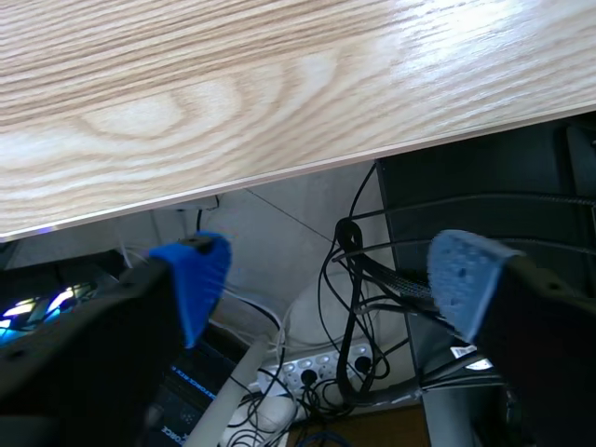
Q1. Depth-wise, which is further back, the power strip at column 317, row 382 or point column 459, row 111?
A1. the power strip at column 317, row 382

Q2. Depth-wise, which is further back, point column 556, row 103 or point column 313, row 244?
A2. point column 313, row 244

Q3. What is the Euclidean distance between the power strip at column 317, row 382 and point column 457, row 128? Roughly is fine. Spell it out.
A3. eighty-three centimetres

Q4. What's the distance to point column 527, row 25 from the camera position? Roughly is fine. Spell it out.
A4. eleven centimetres

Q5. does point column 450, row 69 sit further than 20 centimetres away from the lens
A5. no

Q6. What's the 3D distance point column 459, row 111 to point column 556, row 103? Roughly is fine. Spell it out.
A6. three centimetres

